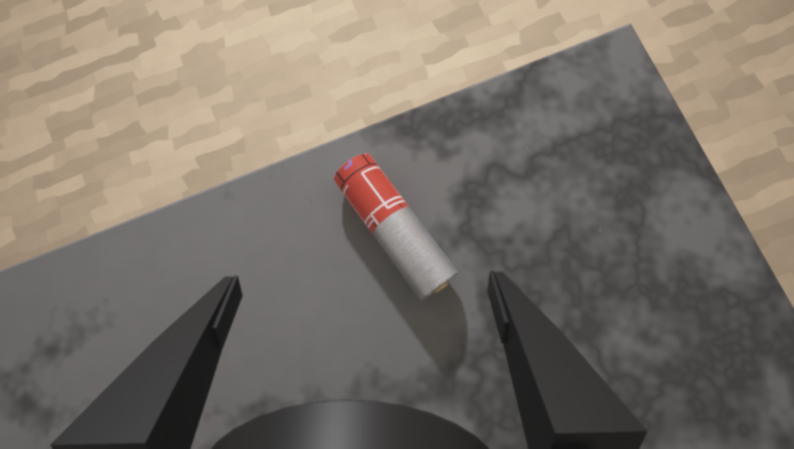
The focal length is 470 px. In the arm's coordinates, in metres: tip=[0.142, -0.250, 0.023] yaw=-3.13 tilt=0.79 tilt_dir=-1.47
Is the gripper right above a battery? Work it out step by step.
Battery: at (395, 225)
Spot straight below the gripper: (378, 290)
Gap right in the picture ~ 0.010 m
Gap up in the picture ~ 0.027 m
Picture right, in the arm's axes = (cos(yaw), sin(yaw)) = (cos(-3.13), sin(-3.13)) = (-1.000, -0.012)
Picture up, in the arm's axes = (-sin(yaw), cos(yaw)) = (0.012, -1.000)
Move = gap right * picture right + gap up * picture up = 0.010 * (-1.000, -0.012) + 0.027 * (0.012, -1.000) = (-0.010, -0.027) m
Goal = tip + move = (0.142, -0.250) + (-0.010, -0.027) = (0.132, -0.277) m
Distance to move = sqrt((-0.010)**2 + (-0.027)**2) = 0.029 m
Lined up (within 0.02 m)? 0.029 >= 0.02, so no
